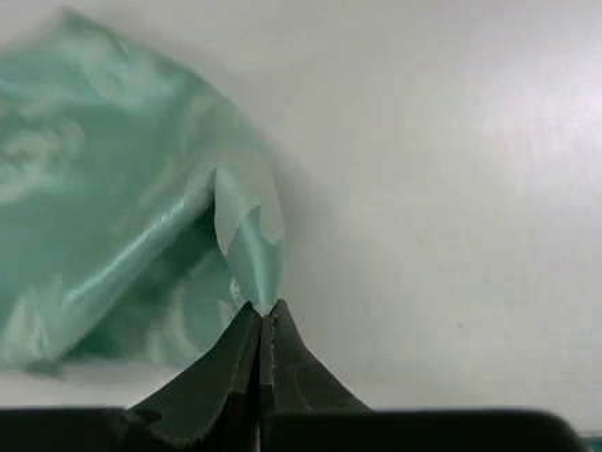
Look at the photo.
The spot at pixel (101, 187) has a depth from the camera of 38.4 cm.
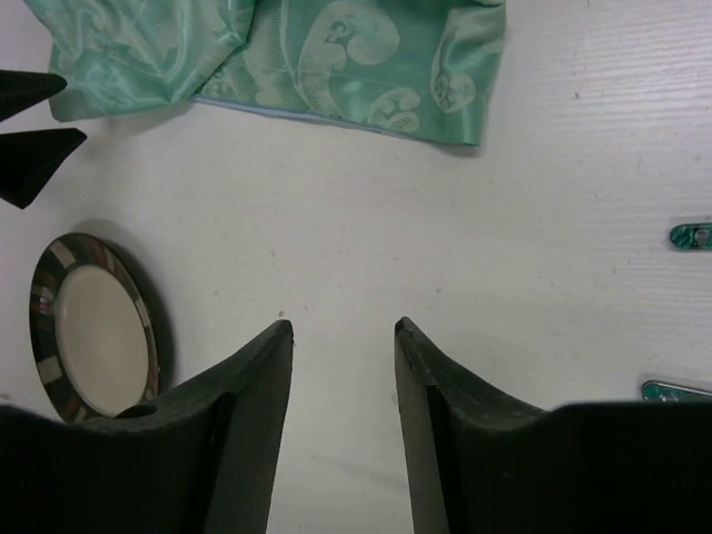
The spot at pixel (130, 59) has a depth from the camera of 37.4 cm.
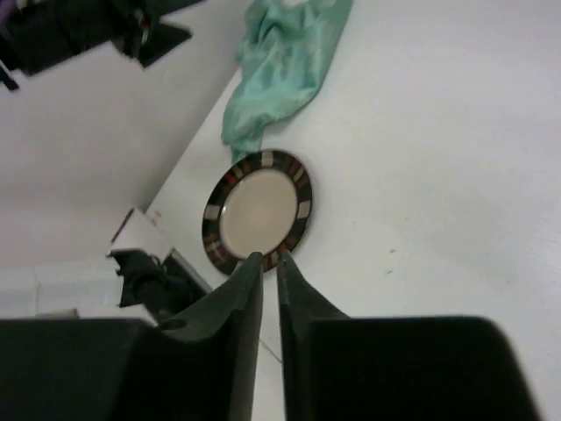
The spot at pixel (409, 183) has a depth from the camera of 45.2 cm.
